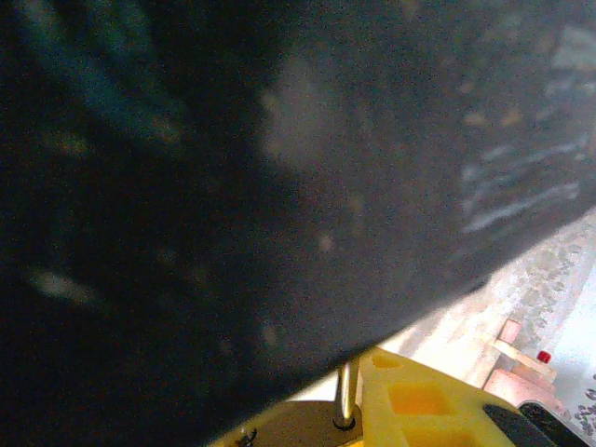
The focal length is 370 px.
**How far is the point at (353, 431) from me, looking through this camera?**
About 7.1 centimeters.

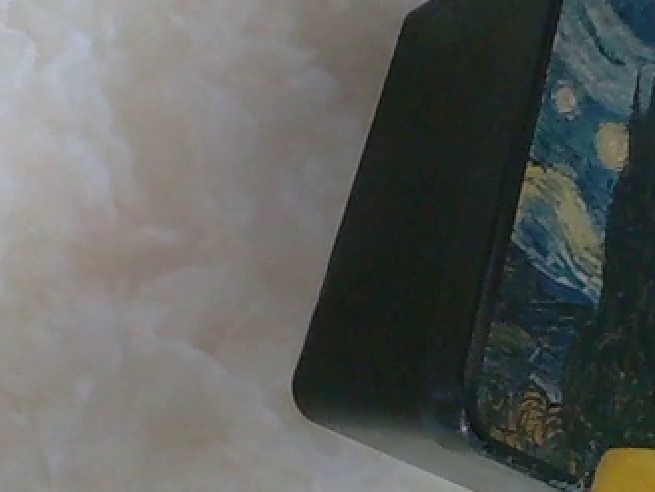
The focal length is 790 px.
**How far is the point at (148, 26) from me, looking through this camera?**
About 26.3 centimeters.

